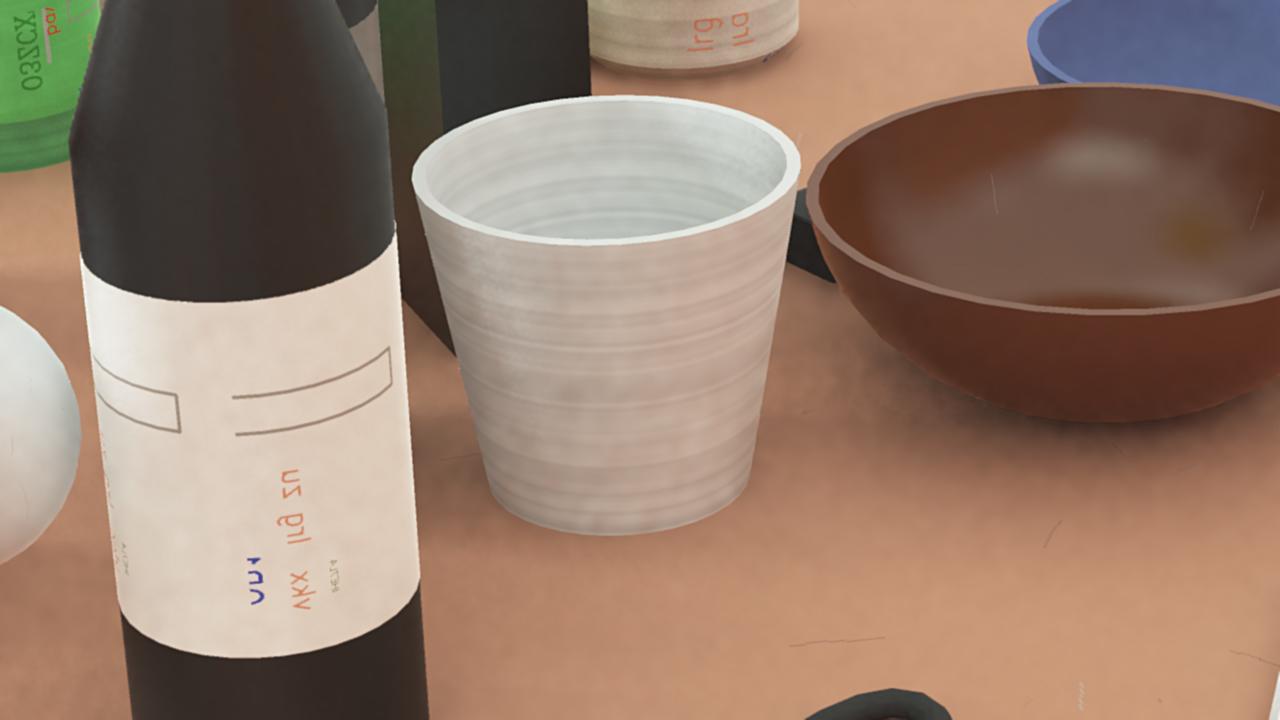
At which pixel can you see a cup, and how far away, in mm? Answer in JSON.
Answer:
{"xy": [612, 328], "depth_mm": 794}

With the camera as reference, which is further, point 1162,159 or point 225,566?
point 1162,159

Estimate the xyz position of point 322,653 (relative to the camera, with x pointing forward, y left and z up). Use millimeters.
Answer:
(705, 61, -57)

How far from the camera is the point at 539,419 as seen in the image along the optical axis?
81.2 centimetres

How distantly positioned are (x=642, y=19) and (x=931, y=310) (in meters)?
0.26

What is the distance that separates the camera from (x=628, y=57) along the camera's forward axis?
1077mm

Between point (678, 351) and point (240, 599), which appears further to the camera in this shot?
point (678, 351)

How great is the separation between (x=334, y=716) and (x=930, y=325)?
192mm

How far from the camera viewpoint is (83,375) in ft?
2.99

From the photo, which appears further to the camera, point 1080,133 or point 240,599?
point 1080,133

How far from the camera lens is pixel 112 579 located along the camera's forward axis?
81.6cm

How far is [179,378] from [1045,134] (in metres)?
0.33

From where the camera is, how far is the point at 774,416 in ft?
2.88

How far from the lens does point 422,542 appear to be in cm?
82.7

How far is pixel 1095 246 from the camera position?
934 mm

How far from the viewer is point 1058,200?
3.079 feet

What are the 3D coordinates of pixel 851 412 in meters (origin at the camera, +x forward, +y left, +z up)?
(0.878, -0.051, -0.013)

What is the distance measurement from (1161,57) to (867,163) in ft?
0.52
